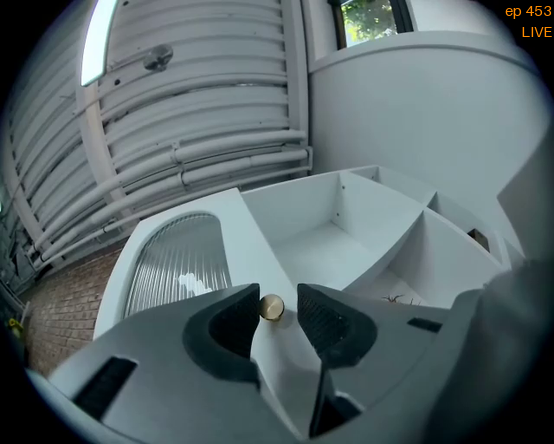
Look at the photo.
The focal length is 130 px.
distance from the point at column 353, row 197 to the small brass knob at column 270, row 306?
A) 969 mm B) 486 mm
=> B
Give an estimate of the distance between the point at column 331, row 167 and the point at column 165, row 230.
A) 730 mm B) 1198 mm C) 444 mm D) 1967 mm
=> B
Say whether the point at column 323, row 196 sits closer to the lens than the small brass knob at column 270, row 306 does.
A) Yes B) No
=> B
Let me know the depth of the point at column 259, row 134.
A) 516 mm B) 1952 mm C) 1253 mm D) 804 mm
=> D
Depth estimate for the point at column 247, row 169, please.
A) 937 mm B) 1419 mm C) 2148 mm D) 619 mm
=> A
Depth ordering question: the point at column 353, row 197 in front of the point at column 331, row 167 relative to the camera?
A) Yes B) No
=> A
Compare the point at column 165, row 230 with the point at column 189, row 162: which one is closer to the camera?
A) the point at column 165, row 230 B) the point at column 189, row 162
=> A
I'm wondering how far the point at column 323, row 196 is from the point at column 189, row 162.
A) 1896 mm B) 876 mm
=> B
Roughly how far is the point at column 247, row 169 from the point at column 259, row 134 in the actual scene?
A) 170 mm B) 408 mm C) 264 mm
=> C
